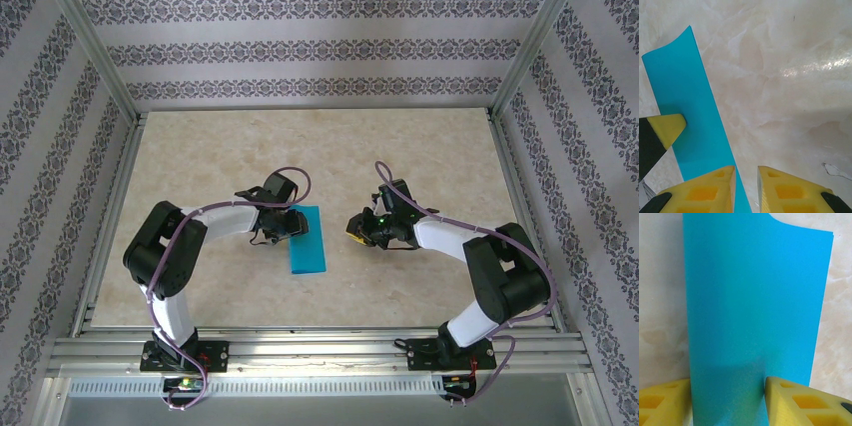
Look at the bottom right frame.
How much do the fingers need to go left or right to get in line with the folded paper at (756, 301)? Reply in plain English.
0.014 m right or so.
if the hand moves 0.03 m straight ahead, does it still fall short of the folded paper at (756, 301)
(yes/no)
No
How should the TCP move vertically in its camera image, up or down, to point straight at the folded paper at (756, 301)? Reply in plain English.
Should be up.
